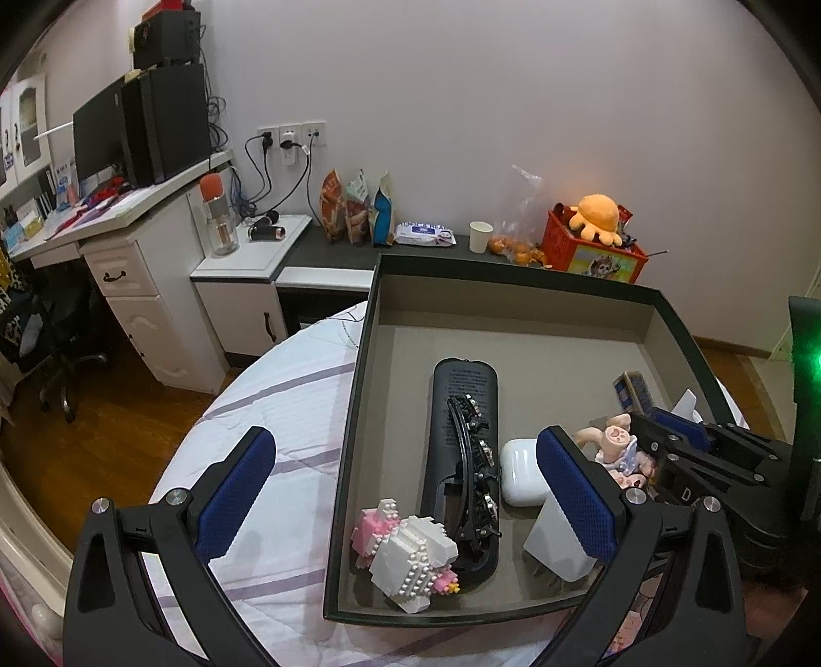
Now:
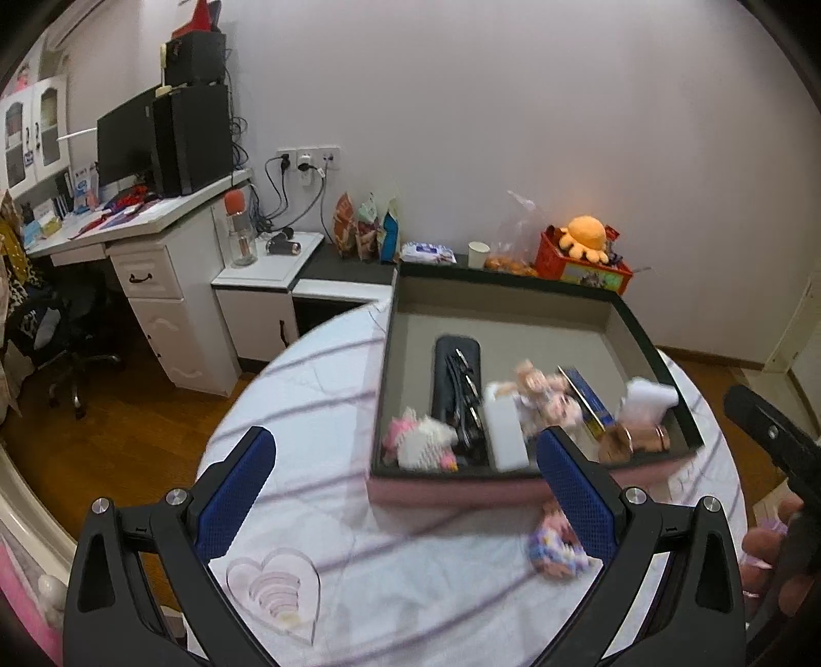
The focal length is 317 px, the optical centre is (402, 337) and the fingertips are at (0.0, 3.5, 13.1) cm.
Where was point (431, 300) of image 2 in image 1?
[422, 305]
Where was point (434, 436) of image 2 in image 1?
[422, 552]
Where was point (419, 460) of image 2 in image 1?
[401, 587]
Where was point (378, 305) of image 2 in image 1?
[356, 312]
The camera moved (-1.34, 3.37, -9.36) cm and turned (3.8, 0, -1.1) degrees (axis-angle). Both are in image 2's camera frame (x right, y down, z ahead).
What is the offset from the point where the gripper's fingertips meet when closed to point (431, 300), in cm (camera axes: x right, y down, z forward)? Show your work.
Match in image 1: (422, 305)
Lens distortion: small
Corrected for the turn = (422, 305) rotated by (-3.8, 0, 1.1) degrees = (422, 327)
Parallax in y = 327 − 300 = 27 px
Pixels from centre = 327 − 337 = -10 px
Depth = (focal length × move down − pixels from centre × move ahead) / parallax = (317 × 3.37 − (-10) × (-9.36)) / 27 = (1068.29 − 93.6) / 27 = 974.69 / 27 = 36.1 cm
Right of the camera = (x − centre x) × depth / focal length = (431 − 402) × 36.1 / 317 = 3.3 cm
Down from the camera = (y − centre y) × depth / focal length = (300 − 337) × 36.1 / 317 = -4.2 cm
From the fingertips = (right, down, depth) − fingertips = (3.3, -4.2, 36.1) − (0.0, 3.5, 13.1) = (3.3, -7.7, 23.0) cm
Would closing now pinch that exact spot? no
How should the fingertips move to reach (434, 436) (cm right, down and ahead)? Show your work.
Match in image 1: (422, 552)
Lens distortion: too large to triangulate
Estimated depth ≈ 19.4 cm
Right of the camera ≈ 2.0 cm
Down from the camera ≈ 6.3 cm
From the fingertips = (right, down, depth) − fingertips = (2.0, 6.3, 19.4) − (0.0, 3.5, 13.1) = (2.0, 2.8, 6.3) cm
Would closing now pinch that exact spot? no
